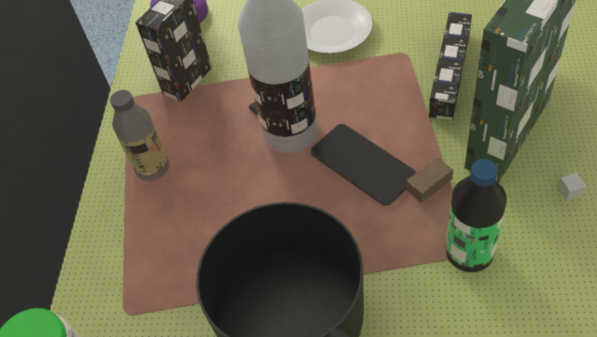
Which is nearer to the camera, would you say: the bottle @ (476, 218) or the point at (142, 6)?
Going with the bottle @ (476, 218).
the plate @ (336, 24) vs the box @ (429, 179), which is further away
The plate, it's more distant.
Which lies at the greater depth: the point at (380, 13) or the point at (463, 192)?
Probably the point at (380, 13).
What's the z-distance of the point at (238, 71) from the camera in inches?
About 48 inches.
What's the distance to the point at (290, 26) from the camera position in inches?
It's roughly 36 inches from the lens.
How far from the camera would you say the point at (459, 173) is in inches?
That's 41 inches.
